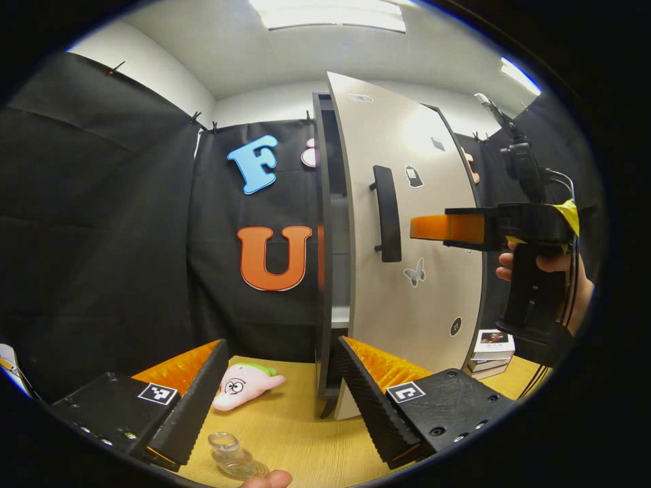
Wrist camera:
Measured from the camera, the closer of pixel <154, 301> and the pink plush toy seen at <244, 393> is the pink plush toy seen at <244, 393>.
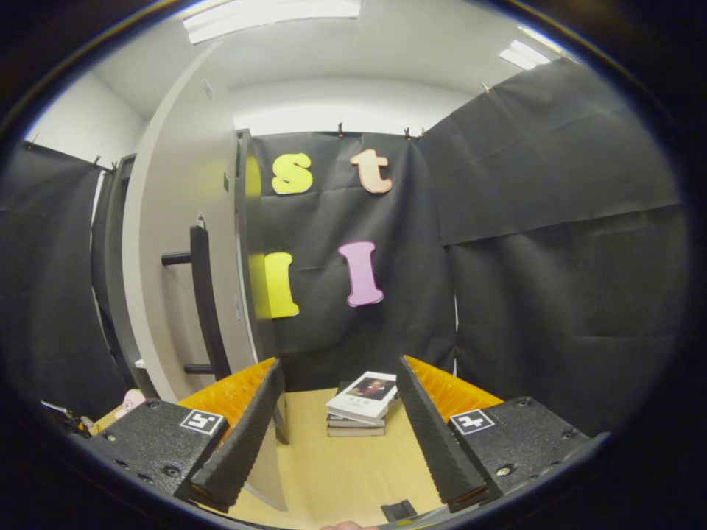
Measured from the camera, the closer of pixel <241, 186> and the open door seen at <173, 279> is the open door seen at <173, 279>.
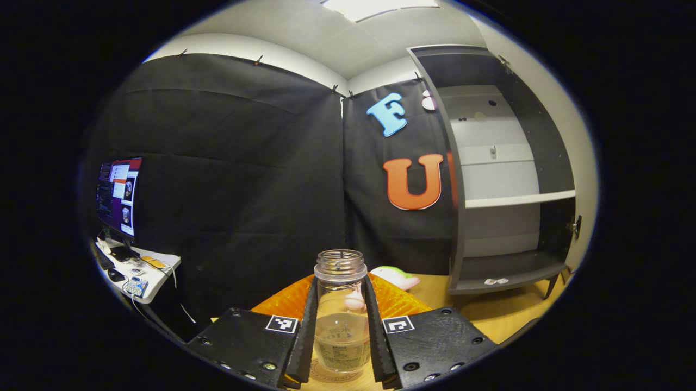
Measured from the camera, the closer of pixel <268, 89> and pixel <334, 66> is pixel <268, 89>.
